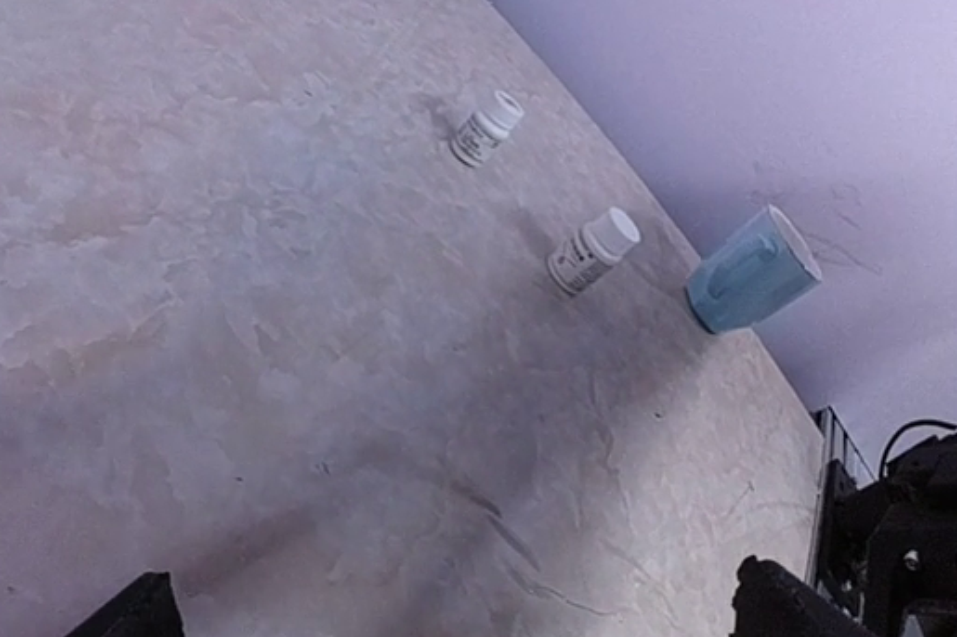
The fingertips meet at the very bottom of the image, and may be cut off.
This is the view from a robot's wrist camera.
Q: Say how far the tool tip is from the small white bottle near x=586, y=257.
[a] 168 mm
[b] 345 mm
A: b
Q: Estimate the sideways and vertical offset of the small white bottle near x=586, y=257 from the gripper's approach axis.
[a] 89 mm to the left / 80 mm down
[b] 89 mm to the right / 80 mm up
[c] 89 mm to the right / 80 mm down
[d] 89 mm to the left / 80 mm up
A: c
